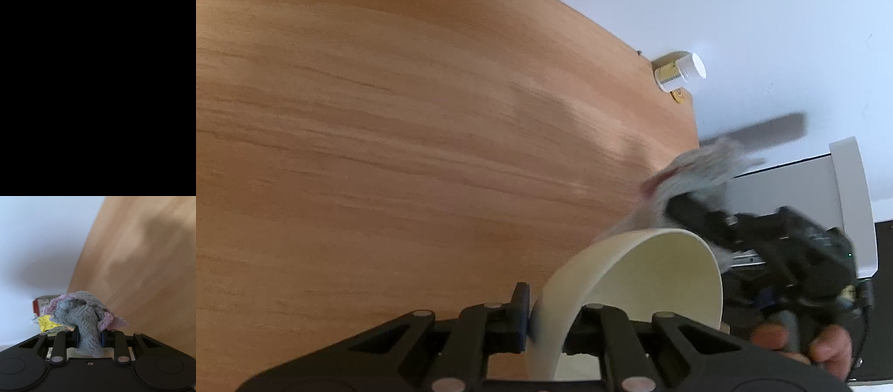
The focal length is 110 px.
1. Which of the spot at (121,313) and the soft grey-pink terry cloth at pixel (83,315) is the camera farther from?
the spot at (121,313)
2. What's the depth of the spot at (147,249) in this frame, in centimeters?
~17.0 cm
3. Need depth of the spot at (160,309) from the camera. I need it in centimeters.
~16.2 cm
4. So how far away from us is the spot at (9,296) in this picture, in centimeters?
~40.0 cm
